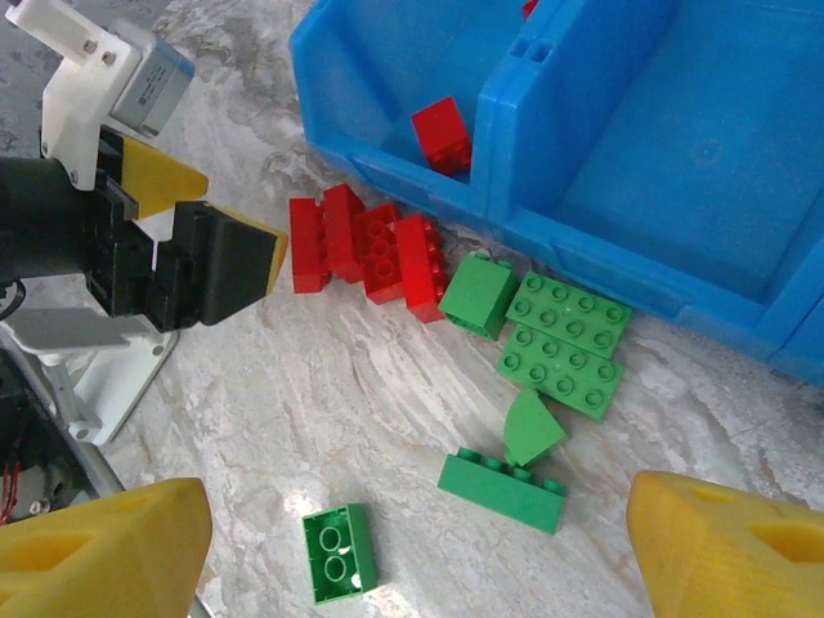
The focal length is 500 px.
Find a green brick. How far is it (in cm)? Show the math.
Position in the image: (567, 341)
Opposite edges: (517, 293), (622, 335)
Apparent span = sqrt((622 - 517)^2 + (335 - 293)^2) = 113 px
True span ≈ 6.3 cm
Distance from the camera = focal length * true span / apparent span = 500 * 6.3 / 113 = 27.9 cm
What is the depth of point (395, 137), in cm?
39.4
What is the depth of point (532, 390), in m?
0.268
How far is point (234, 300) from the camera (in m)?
0.263
